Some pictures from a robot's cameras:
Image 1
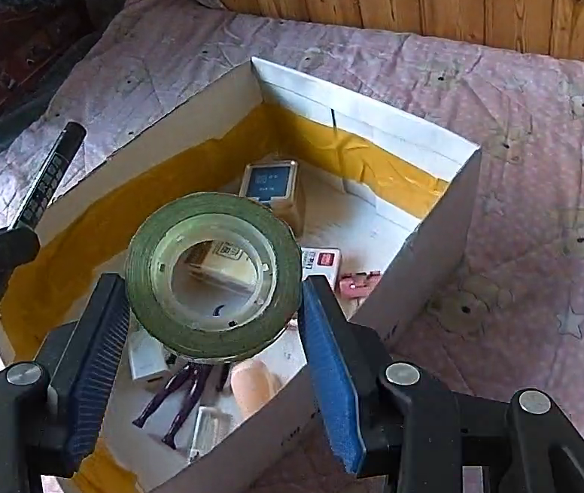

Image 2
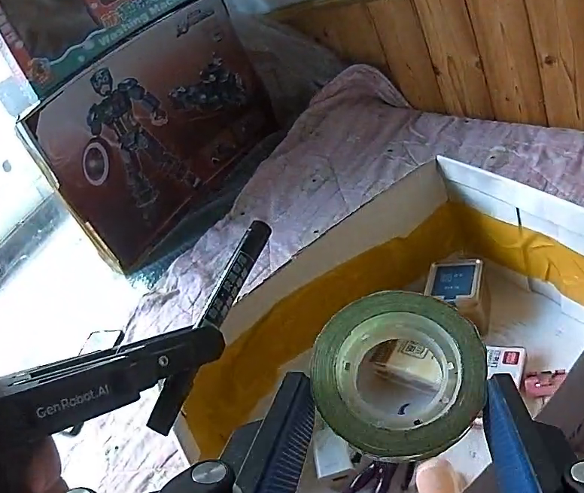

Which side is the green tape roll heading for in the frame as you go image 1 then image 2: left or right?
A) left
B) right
B

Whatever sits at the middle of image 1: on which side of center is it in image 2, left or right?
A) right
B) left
A

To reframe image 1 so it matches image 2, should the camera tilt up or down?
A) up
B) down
A

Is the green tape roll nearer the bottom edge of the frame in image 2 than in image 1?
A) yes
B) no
A

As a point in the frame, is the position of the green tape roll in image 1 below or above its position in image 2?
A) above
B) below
A

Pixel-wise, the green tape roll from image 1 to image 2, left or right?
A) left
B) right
B

